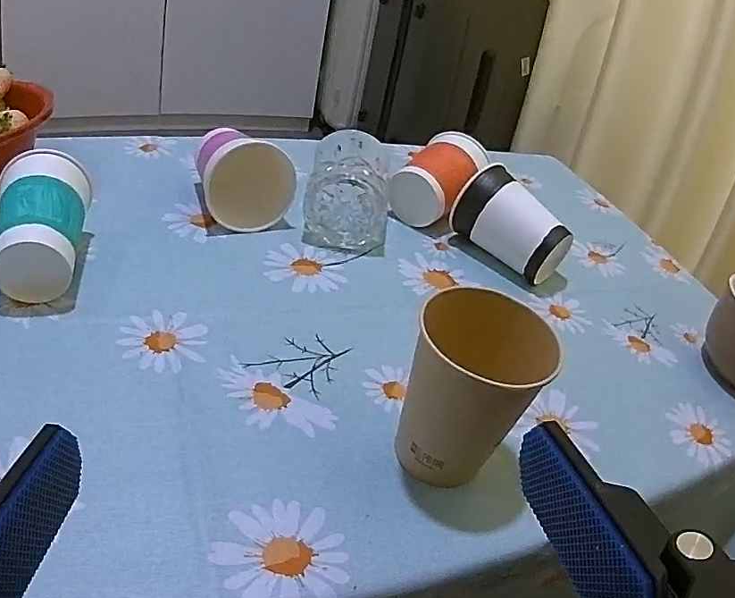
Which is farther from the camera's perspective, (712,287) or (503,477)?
(712,287)

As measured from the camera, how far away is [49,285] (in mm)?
309

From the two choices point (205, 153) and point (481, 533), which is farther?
point (205, 153)

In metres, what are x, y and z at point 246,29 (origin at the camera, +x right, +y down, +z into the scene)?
(-0.356, -0.822, 1.515)

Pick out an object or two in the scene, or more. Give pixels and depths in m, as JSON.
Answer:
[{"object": "orange cup", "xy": [433, 179], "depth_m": 0.471}, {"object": "pink-rimmed cup", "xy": [246, 187], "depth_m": 0.419}, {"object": "daisy tablecloth", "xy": [157, 420], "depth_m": 0.273}, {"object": "suitcase", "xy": [462, 53], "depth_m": 1.251}, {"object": "black-banded white cup", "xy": [514, 229], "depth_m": 0.445}, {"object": "tan paper cup", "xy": [470, 383], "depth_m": 0.225}]

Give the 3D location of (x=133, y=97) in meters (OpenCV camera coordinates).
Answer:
(-0.716, -0.624, 1.519)

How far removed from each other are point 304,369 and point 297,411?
0.034 meters

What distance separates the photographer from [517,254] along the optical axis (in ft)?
1.471

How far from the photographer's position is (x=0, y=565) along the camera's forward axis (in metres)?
0.067

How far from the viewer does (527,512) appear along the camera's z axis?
275 millimetres

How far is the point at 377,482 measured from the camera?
275 mm

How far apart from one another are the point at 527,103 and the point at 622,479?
1.268 meters

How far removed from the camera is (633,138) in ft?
3.706

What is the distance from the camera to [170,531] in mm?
224

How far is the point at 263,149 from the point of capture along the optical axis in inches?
16.13

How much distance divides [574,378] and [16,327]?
37.7cm

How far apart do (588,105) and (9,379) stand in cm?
132.2

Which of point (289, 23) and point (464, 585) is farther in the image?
point (289, 23)
